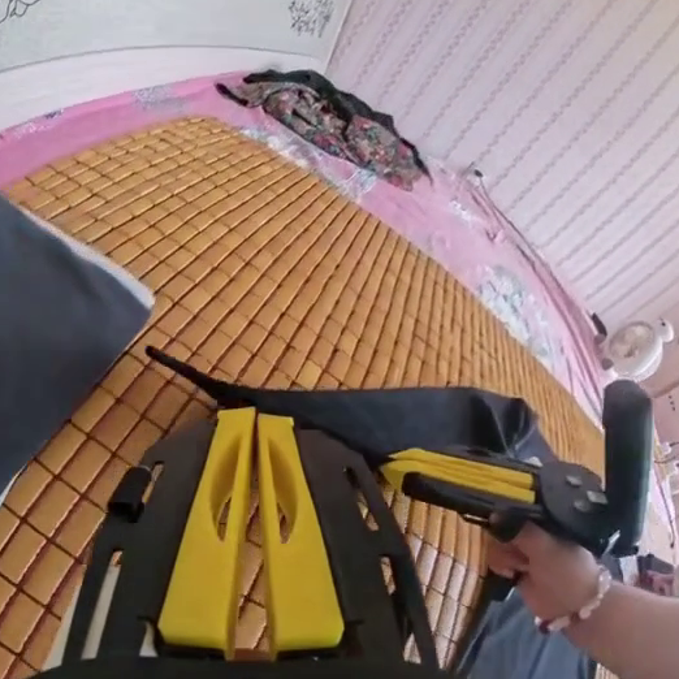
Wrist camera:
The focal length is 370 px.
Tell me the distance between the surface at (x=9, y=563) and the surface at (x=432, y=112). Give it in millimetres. 2003 millimetres
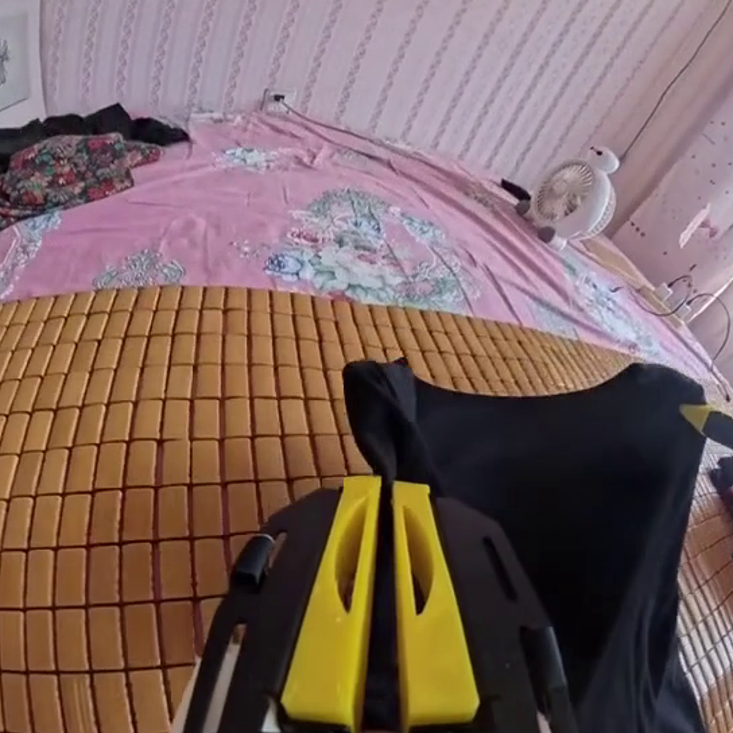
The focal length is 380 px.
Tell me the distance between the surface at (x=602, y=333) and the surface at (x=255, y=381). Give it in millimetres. 653 millimetres
